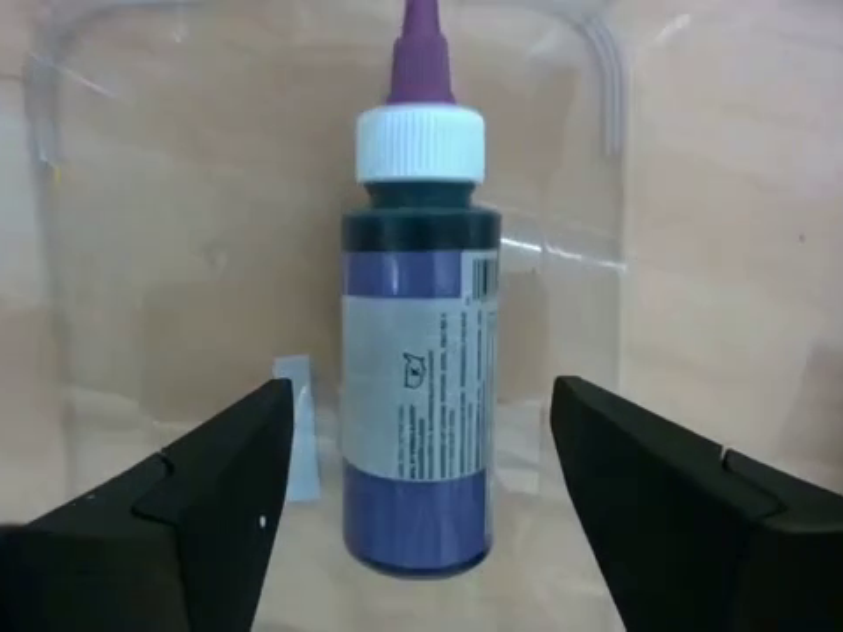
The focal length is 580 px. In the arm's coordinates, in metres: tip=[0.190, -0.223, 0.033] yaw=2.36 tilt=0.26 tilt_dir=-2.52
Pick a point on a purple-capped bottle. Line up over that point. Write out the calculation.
Purple-capped bottle: pixel (422, 239)
Where the gripper would land: (430, 400)
Offset right in the picture ~ -0.003 m
Offset up in the picture ~ 0.033 m
Picture right, in the arm's axes = (cos(yaw), sin(yaw)) = (cos(2.36), sin(2.36)) = (-0.710, 0.704)
Picture up, in the arm's axes = (-sin(yaw), cos(yaw)) = (-0.704, -0.710)
Move = offset right * picture right + offset up * picture up = -0.003 * (-0.710, 0.704) + 0.033 * (-0.704, -0.710) = (-0.021, -0.026) m
Goal = tip + move = (0.190, -0.223) + (-0.021, -0.026) = (0.169, -0.249) m
Length of the move = sqrt((-0.021)**2 + (-0.026)**2) = 0.033 m
Lined up before the move (within 0.02 m)? 0.033 >= 0.02, so no
